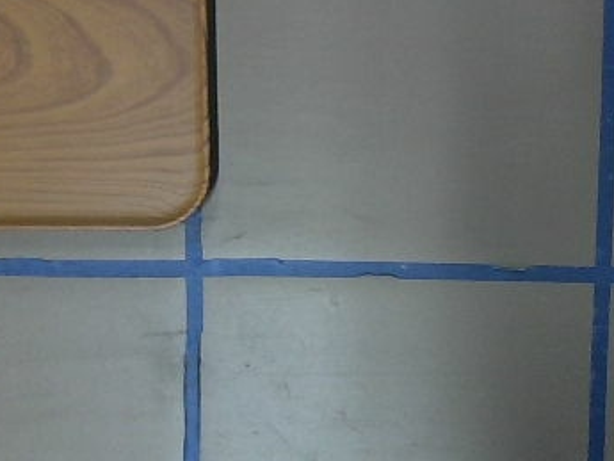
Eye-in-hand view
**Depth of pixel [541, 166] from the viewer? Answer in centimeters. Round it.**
47cm

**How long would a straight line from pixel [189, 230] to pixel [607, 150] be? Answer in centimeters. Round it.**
25cm

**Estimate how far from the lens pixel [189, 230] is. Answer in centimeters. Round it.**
50cm

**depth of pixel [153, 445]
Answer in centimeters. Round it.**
51cm

